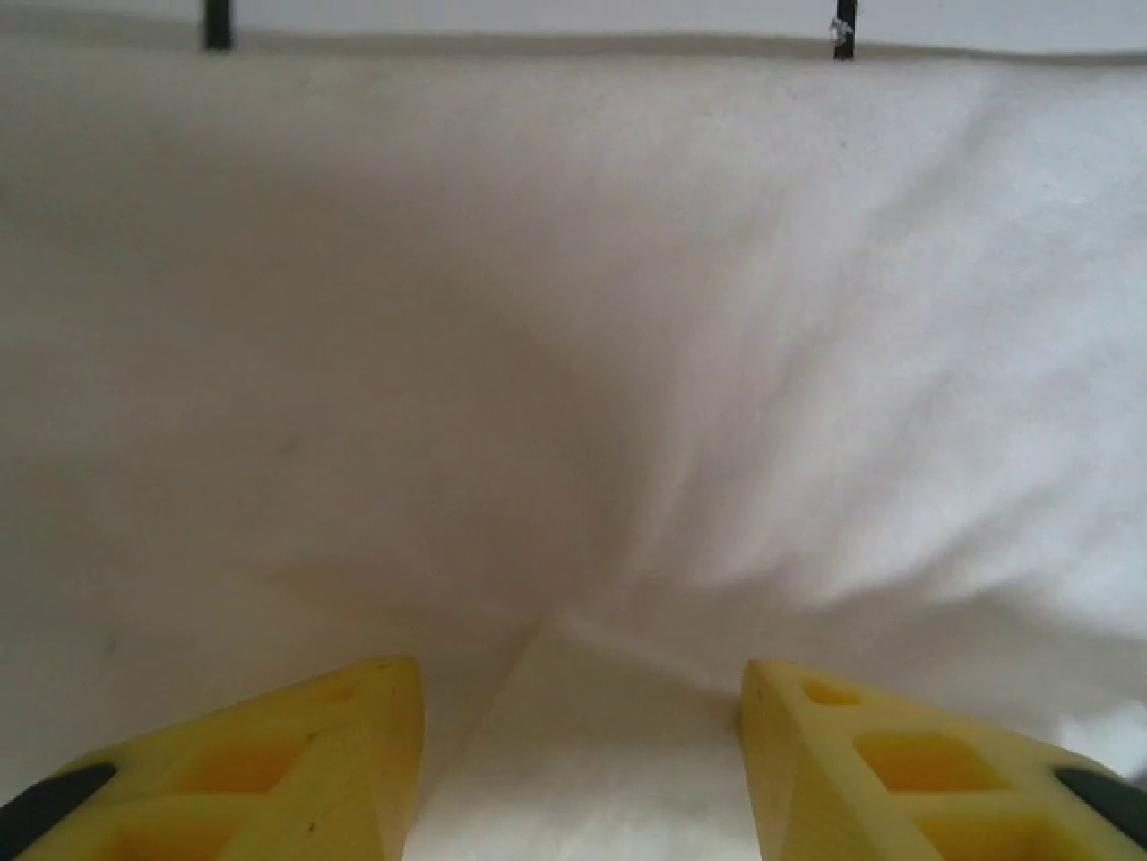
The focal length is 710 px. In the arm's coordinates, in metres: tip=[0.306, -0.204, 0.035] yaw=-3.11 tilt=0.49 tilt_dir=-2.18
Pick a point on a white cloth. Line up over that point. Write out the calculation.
White cloth: pixel (699, 366)
Where the gripper would land: (539, 639)
Offset right in the picture ≈ 0.028 m
Offset up in the picture ≈ 0.043 m
Picture right, in the arm's axes = (cos(yaw), sin(yaw)) = (cos(-3.11), sin(-3.11)) = (-1.000, -0.032)
Picture up, in the arm's axes = (-sin(yaw), cos(yaw)) = (0.032, -1.000)
Move = offset right × picture right + offset up × picture up = 0.028 × (-1.000, -0.032) + 0.043 × (0.032, -1.000) = (-0.027, -0.044) m
New position = tip + move = (0.306, -0.204) + (-0.027, -0.044) = (0.279, -0.248) m
Distance to move = √((-0.027)² + (-0.044)²) = 0.052 m
Already lined up (within 0.02 m)? 0.052 ≥ 0.02, so no
